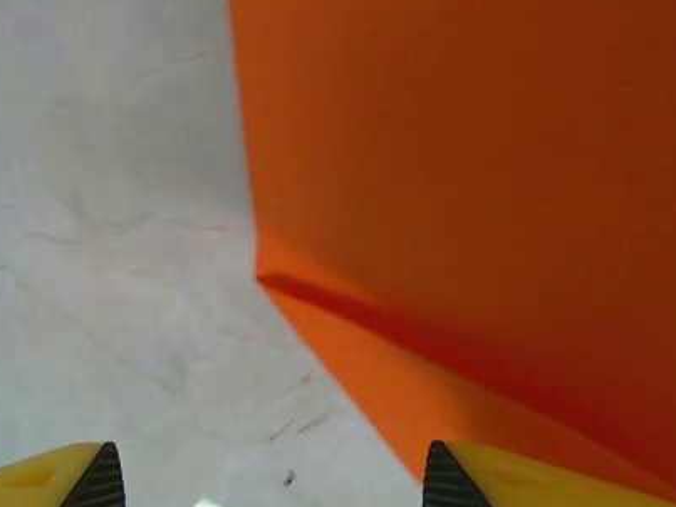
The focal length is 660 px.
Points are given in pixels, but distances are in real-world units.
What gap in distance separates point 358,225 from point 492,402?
1.52 inches

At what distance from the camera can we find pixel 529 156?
0.346ft

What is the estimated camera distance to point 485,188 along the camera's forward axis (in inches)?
4.31

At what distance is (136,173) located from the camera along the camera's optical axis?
0.459ft

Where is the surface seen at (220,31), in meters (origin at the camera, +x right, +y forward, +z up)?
(-0.022, 0.122, 0.042)

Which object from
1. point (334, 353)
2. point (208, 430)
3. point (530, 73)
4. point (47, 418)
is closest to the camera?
point (530, 73)

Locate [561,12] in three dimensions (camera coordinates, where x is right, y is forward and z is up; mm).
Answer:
(32, 98, 35)

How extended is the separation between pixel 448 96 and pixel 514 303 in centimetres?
3.6

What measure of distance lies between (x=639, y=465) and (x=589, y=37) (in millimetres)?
67

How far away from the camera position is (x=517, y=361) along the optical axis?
11.5 cm

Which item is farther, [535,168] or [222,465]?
[222,465]

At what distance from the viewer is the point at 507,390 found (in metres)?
0.118

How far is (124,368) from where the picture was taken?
0.158 meters

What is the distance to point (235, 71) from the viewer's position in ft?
0.403

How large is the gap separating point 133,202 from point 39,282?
0.043 m

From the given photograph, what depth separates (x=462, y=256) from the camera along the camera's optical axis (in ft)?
0.375

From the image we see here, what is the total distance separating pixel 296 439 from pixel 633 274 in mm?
74

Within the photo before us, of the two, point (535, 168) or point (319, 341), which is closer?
point (535, 168)

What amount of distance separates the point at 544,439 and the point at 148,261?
0.287 ft

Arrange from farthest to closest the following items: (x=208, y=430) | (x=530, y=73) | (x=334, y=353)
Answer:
(x=208, y=430)
(x=334, y=353)
(x=530, y=73)

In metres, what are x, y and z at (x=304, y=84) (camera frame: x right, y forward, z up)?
(-0.006, 0.118, 0.030)

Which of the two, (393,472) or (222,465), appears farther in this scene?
(222,465)

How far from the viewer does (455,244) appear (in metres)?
0.114
